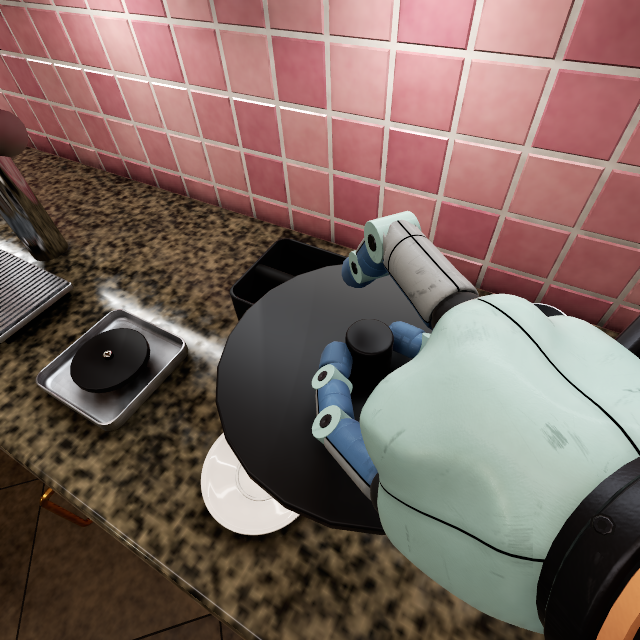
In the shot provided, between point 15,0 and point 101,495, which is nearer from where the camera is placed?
point 101,495

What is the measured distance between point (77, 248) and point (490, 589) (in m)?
0.96

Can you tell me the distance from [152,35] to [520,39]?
1.988ft

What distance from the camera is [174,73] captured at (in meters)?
0.73

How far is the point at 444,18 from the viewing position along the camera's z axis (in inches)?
18.72

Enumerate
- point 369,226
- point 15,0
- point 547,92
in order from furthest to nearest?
point 15,0 > point 547,92 > point 369,226

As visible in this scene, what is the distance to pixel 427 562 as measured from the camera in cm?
11.0

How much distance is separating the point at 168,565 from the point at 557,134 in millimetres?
698

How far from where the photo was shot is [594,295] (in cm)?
62.4

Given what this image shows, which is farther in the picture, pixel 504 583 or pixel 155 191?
pixel 155 191

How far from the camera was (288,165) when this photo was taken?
748 millimetres

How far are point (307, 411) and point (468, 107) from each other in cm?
49.4

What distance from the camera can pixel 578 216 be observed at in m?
0.55

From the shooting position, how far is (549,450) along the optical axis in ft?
0.27

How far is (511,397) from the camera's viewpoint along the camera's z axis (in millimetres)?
90

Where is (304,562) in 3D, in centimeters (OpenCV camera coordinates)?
(-1.7, 27.4, 44.9)

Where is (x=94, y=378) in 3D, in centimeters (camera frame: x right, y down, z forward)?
(-33.1, 8.6, 58.4)

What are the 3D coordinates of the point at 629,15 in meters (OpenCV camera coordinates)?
(0.311, -0.306, 0.399)

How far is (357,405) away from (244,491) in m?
0.33

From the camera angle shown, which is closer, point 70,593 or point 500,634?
point 500,634

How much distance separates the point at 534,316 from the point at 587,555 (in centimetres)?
5.7

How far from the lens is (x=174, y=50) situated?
69.9cm

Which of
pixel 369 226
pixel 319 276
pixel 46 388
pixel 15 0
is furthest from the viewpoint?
pixel 15 0
